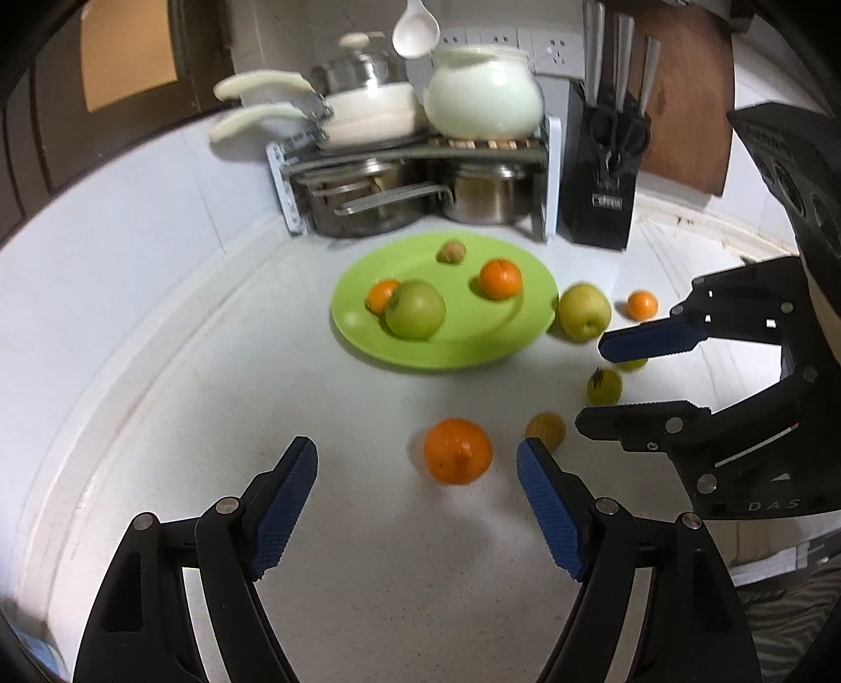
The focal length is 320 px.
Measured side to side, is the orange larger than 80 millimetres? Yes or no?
no
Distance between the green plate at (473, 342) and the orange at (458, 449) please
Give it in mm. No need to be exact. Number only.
113
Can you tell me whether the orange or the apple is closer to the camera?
orange
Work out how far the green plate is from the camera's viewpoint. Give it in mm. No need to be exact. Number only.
263
